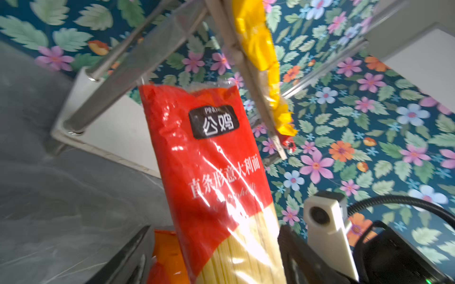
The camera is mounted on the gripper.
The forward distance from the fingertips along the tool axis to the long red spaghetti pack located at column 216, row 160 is 58 millimetres.
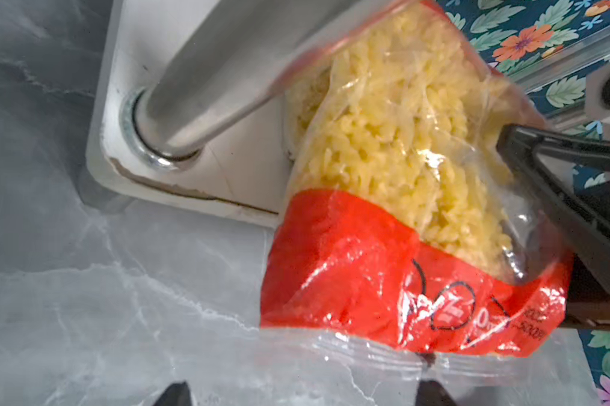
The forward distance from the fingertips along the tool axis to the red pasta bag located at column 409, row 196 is 64 millimetres.
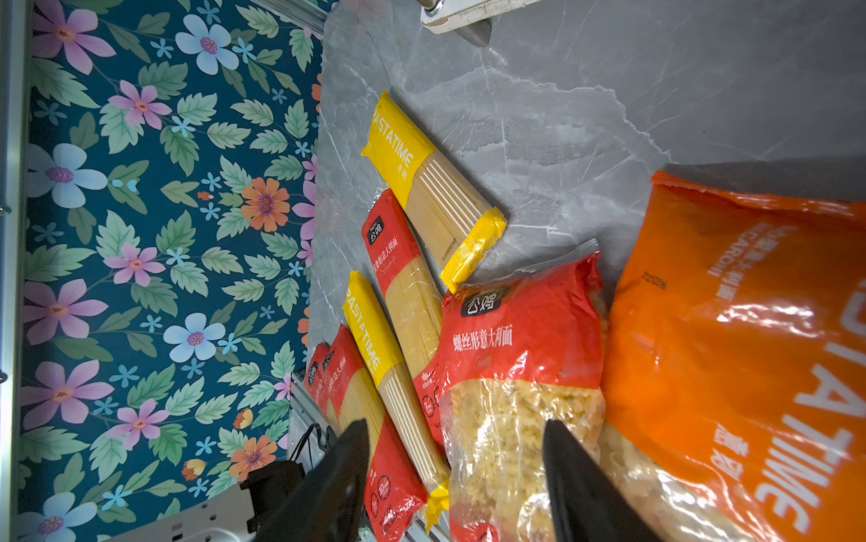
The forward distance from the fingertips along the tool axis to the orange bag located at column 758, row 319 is 44 millimetres.
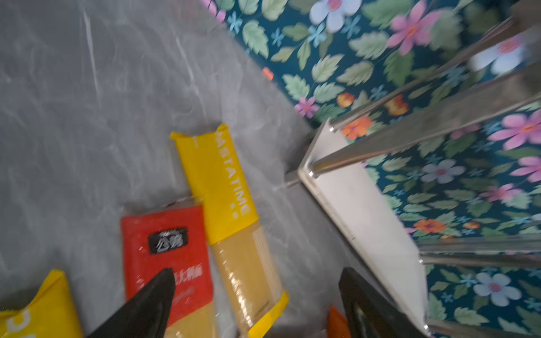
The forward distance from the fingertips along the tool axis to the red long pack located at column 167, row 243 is 88 millimetres.
